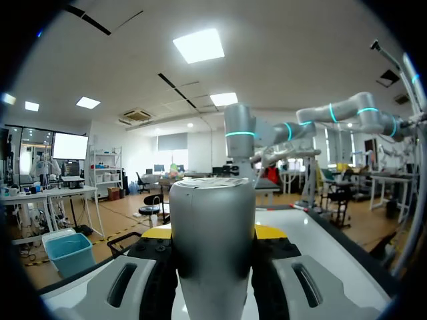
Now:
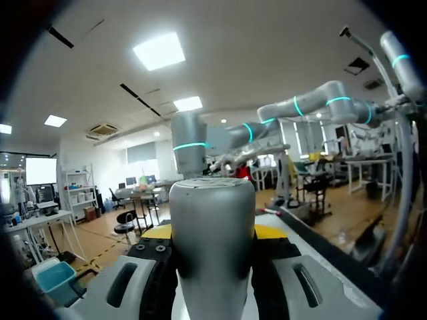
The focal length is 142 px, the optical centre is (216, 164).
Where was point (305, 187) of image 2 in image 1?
[330, 195]
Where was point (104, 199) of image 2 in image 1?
[129, 182]
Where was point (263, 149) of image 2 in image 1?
[295, 151]
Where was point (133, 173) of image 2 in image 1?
[162, 161]
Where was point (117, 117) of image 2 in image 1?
[152, 105]
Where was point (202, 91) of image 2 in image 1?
[239, 88]
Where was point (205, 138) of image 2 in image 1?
[255, 129]
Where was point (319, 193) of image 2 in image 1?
[342, 203]
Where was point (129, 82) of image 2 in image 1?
[167, 72]
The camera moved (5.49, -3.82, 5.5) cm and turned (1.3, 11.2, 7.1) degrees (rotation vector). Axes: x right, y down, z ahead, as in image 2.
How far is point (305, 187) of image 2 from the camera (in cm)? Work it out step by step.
Match in image 1: (330, 195)
Lens distortion: too large to triangulate
Depth by eye: about 216.7 cm
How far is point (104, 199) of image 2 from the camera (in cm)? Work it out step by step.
Match in image 1: (129, 182)
Lens distortion: too large to triangulate
Depth by eye: about 378.1 cm
